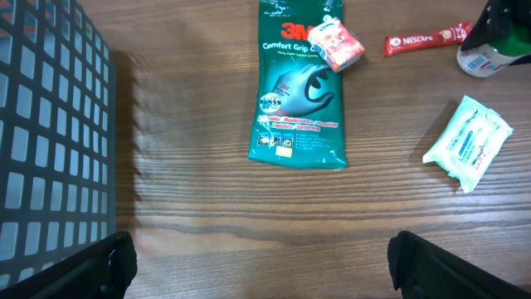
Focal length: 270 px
Which way is the grey basket at (58, 71) from the fingertips, left or right, and how far?
=> It comes to 0.206 m to the left.
How far forward of the tool tip is the grey basket at (58, 71), along the tool axis?
=> Estimated 0.201 m.
